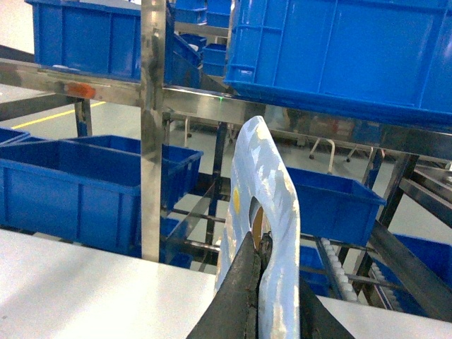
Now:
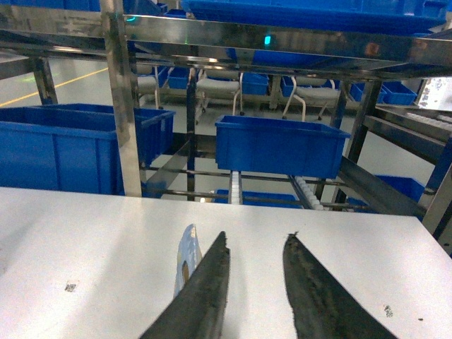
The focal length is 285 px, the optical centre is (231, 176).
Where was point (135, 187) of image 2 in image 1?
[152, 251]
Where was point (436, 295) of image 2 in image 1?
out of view
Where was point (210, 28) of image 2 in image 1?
[250, 109]
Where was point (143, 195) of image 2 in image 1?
[159, 259]
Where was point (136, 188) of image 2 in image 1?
[154, 252]
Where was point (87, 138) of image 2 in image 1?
[111, 191]
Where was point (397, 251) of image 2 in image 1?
out of view
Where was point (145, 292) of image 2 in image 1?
out of view
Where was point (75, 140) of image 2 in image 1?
[99, 192]
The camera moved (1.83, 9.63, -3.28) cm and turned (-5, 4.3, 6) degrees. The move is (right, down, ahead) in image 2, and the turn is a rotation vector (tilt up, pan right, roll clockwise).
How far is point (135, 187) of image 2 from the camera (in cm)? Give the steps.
Match in image 1: (152, 251)
Lens distortion: small
With the camera's turn undone = (152, 251) rotated by (5, -4.3, -6) degrees = (137, 235)
Parallax in y = 235 - 187 = 48 px
Pixels from centre = 235 - 176 = 59 px
Depth = (focal length · move down - pixels from centre · move ahead) / parallax = (285 · 9.63 - 59 · (-3.28)) / 48 = (2744.55 - (-193.52)) / 48 = 2938.07 / 48 = 61.2 cm
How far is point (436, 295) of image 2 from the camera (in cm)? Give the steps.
Match in image 1: out of view, so can't triangulate
Estimated depth ≈ 43.9 cm
